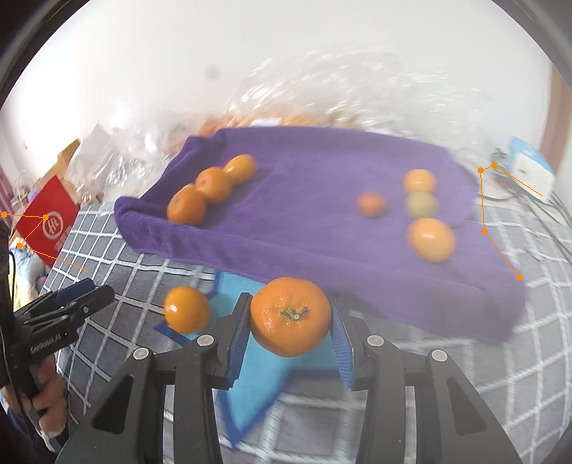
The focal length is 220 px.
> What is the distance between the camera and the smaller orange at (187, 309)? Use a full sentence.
The photo places the smaller orange at (187, 309) at a depth of 127 mm.
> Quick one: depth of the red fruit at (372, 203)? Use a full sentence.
The distance from the camera to the red fruit at (372, 203) is 177 mm.
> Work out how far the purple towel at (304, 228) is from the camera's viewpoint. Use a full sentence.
The estimated depth of the purple towel at (304, 228) from the camera is 188 mm.
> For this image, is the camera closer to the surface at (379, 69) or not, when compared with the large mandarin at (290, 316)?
no
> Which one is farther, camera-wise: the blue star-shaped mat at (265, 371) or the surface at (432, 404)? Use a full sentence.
Comparing the surface at (432, 404) and the blue star-shaped mat at (265, 371), the more distant object is the blue star-shaped mat at (265, 371).
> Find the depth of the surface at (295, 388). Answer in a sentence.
The distance between the camera and the surface at (295, 388) comes out to 111 mm.
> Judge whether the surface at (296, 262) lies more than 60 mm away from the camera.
yes
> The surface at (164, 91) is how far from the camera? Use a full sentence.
Along the camera's viewing axis, the surface at (164, 91) is 376 mm out.
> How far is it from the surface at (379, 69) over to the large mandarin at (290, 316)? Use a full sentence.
Between the surface at (379, 69) and the large mandarin at (290, 316), the distance is 392 mm.
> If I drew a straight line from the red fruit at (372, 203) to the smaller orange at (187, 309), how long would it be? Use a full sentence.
Taking depth into account, the red fruit at (372, 203) and the smaller orange at (187, 309) are 164 mm apart.
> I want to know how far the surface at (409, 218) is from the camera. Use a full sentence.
Judging by eye, the surface at (409, 218) is 179 mm from the camera.
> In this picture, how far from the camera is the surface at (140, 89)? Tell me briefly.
The surface at (140, 89) sits 366 mm from the camera.
